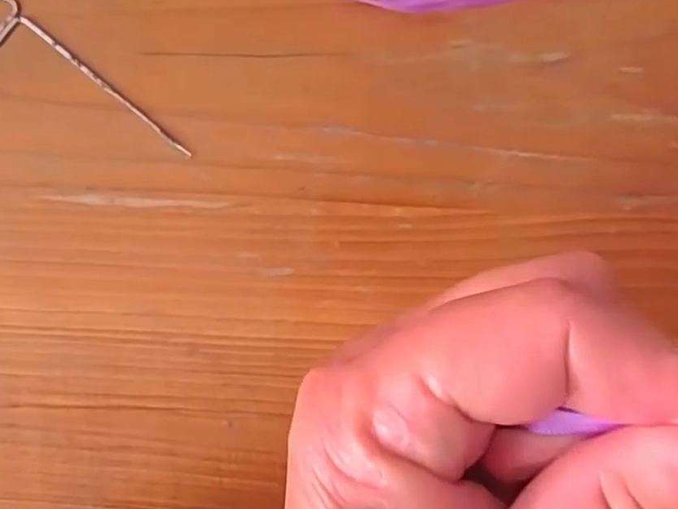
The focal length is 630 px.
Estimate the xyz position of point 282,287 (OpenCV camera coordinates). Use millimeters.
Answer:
(-19, 10, 202)

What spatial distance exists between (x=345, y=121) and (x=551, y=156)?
63 mm

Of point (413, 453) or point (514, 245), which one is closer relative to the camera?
point (413, 453)

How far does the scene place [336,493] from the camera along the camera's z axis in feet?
0.361

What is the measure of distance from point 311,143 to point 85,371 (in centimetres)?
10.7

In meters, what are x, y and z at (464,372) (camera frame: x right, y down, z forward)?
(0.020, 0.019, 0.107)

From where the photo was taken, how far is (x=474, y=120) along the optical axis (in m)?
0.199

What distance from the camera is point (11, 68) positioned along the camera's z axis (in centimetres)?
19.8

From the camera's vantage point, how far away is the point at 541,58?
7.81 inches

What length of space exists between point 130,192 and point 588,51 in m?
0.149

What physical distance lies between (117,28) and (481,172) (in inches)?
4.93

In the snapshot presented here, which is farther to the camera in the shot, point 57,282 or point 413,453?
point 57,282

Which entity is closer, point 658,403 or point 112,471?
point 658,403

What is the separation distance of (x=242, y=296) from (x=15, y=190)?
8.5 cm

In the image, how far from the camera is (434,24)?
0.197m

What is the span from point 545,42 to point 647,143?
0.042 metres

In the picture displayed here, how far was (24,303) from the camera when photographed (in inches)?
7.94

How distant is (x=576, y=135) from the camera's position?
200 mm

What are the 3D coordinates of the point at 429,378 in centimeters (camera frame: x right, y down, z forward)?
(1.5, 2.1, 10.8)

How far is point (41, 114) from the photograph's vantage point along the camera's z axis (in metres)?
0.200

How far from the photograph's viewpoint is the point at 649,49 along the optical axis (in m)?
0.198
